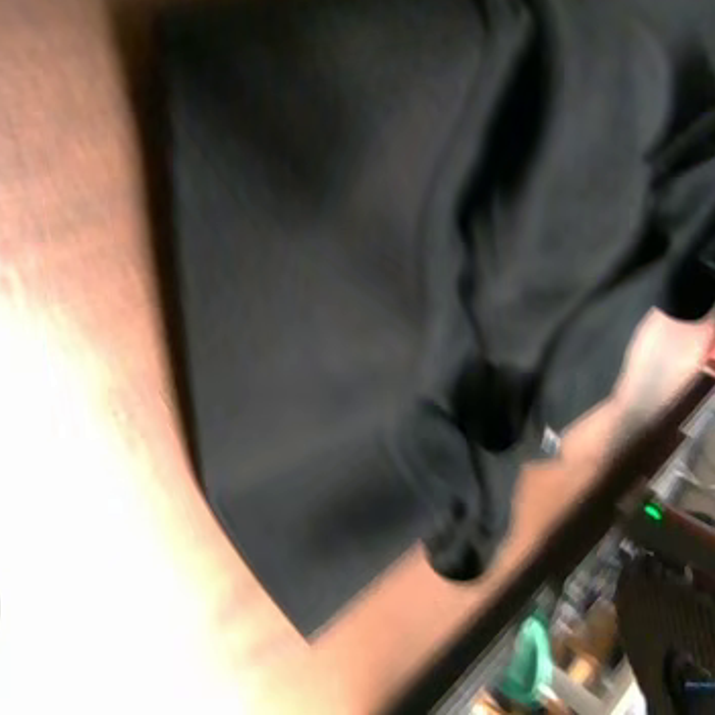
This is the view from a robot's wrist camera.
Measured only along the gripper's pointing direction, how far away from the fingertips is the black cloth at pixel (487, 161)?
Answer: 4.1 inches or so.
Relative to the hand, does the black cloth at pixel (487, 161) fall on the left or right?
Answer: Right!
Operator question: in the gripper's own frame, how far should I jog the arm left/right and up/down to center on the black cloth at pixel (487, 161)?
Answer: Go 1.8 inches right and 1.6 inches up.
